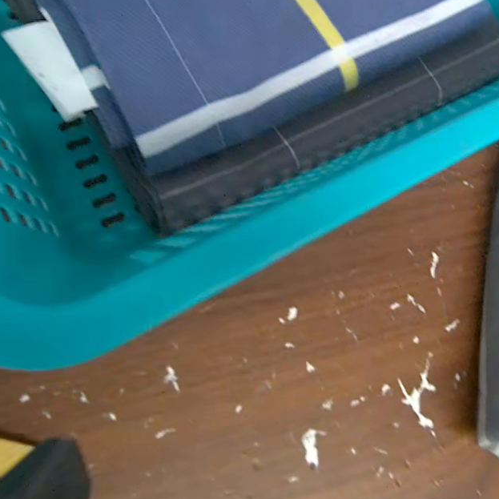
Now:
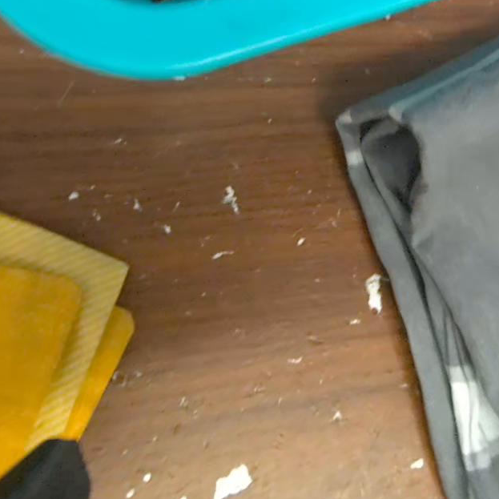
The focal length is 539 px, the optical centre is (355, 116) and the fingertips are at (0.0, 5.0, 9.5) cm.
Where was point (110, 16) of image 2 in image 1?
[43, 321]
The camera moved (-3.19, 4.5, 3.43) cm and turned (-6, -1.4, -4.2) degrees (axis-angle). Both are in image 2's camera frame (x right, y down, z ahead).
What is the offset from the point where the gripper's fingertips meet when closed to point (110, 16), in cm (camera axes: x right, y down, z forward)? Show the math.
Match in image 1: (43, 321)
Lens distortion: small, but non-square pixels can throw off triangulation
Depth ~ 10.0 cm
Right of the camera ~ -4.5 cm
Down from the camera ~ -1.7 cm
Offset = (right, down, depth) - fingertips = (-4.5, -1.7, 10.0) - (0.0, 5.0, 9.5) = (-4.5, -6.7, 0.5) cm
Between the fingers? no
